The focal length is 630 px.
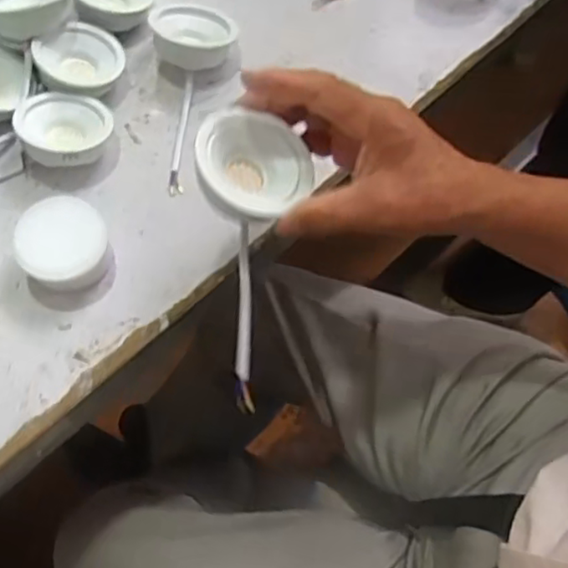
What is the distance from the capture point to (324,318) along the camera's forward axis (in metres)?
0.58

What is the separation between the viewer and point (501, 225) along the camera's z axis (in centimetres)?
38.0

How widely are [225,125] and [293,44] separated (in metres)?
0.22

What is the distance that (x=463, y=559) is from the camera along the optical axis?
0.40 metres

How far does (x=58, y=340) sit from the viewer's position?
40.6 centimetres

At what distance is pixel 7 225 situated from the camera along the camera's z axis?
1.468 ft

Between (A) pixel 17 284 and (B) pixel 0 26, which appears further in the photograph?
(B) pixel 0 26

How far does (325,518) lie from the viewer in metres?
0.52

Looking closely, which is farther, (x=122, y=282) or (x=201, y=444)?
(x=201, y=444)

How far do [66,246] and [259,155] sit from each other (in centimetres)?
14.0

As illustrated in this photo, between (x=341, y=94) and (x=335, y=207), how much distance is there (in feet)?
0.20

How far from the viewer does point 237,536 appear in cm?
51.0

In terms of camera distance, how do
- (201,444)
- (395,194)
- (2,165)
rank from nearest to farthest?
(395,194), (2,165), (201,444)

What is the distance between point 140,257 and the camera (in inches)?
17.41

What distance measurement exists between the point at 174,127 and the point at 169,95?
0.03 meters

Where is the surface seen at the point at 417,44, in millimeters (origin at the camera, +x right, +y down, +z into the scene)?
(108, -200, 572)

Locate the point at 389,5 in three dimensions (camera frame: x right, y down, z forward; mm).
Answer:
(86, -239, 585)

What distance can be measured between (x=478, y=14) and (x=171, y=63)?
0.870 ft

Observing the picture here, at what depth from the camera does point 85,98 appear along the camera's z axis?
48.2cm

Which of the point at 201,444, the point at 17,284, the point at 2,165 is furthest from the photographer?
the point at 201,444

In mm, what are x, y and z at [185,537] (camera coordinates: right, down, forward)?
(-83, 212, 509)

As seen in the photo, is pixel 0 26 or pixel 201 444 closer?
pixel 0 26

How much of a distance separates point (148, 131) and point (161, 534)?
1.086 ft
